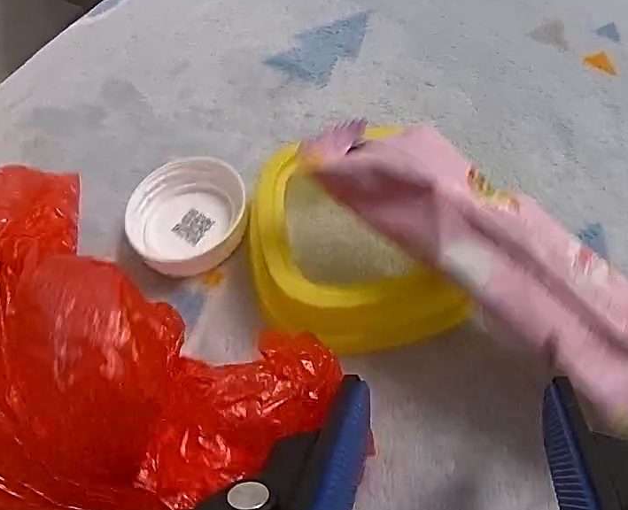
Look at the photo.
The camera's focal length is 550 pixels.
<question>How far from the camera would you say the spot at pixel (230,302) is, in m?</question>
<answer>0.163 m or so.</answer>
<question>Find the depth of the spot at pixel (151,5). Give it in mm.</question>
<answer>Around 253 mm.</answer>
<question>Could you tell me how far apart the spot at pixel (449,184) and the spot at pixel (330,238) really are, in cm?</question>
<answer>Straight line: 4.6 cm.</answer>
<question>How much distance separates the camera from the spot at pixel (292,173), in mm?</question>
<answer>About 166 mm.</answer>
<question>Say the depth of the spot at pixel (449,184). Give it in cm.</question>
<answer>Its depth is about 12.4 cm.</answer>
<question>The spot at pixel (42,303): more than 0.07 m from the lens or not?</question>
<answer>yep</answer>
